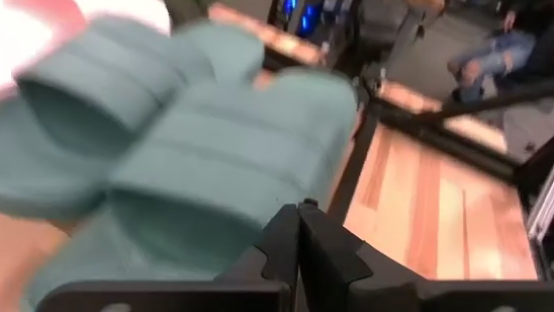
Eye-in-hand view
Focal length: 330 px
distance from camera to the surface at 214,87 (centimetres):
17.9
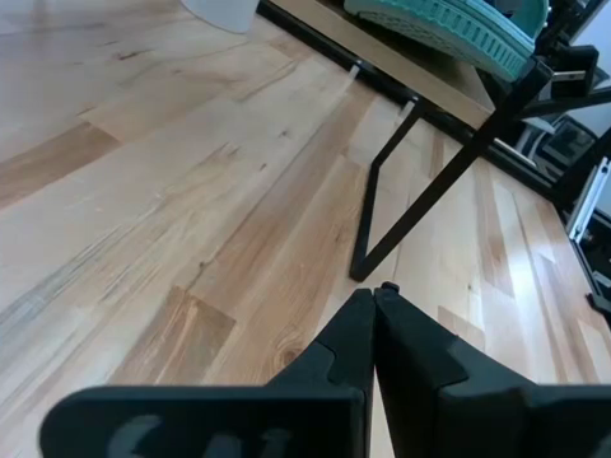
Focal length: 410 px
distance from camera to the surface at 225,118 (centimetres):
39.4
